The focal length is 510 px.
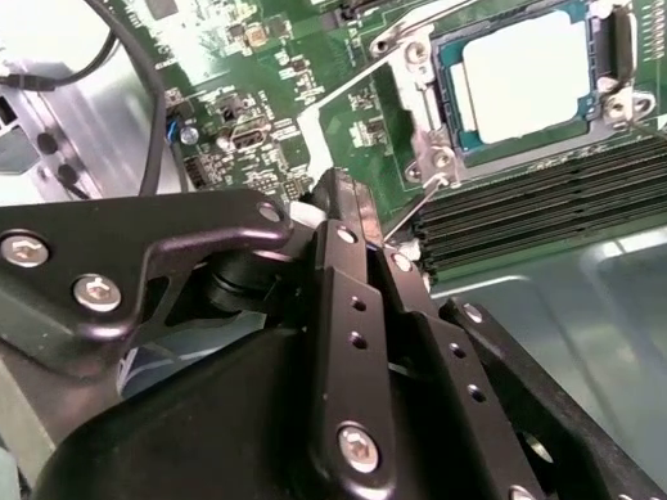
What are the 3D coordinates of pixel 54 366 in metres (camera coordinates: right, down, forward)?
(-0.039, 0.017, 0.070)

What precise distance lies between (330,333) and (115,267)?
3.6 cm

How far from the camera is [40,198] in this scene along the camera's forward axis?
0.141 meters

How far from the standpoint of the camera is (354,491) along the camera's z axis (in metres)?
0.061

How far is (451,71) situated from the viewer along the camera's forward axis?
0.198 metres

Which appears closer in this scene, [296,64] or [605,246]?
[296,64]

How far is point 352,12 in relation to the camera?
17.9 cm

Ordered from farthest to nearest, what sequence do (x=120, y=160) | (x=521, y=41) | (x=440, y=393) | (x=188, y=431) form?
(x=120, y=160) → (x=521, y=41) → (x=440, y=393) → (x=188, y=431)

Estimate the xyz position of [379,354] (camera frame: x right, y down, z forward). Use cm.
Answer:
(0.8, 1.8, 8.7)

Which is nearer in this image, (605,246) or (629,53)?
(629,53)

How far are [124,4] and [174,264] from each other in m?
0.144

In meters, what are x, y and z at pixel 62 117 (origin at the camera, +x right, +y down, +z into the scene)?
(-0.125, -0.061, 0.226)

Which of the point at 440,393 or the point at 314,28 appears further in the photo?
the point at 314,28

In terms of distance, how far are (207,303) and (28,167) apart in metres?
0.076

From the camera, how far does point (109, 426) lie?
0.202 ft

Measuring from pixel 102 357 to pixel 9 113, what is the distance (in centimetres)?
19.3

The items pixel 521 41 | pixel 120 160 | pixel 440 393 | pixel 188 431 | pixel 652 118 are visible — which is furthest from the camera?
pixel 120 160

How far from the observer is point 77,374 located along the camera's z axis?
71 mm

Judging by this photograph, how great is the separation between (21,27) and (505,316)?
24.4cm

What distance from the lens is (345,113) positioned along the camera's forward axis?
213 millimetres

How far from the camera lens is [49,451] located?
0.062 meters

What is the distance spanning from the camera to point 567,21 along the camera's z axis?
0.187 meters

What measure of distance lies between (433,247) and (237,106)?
0.111 metres
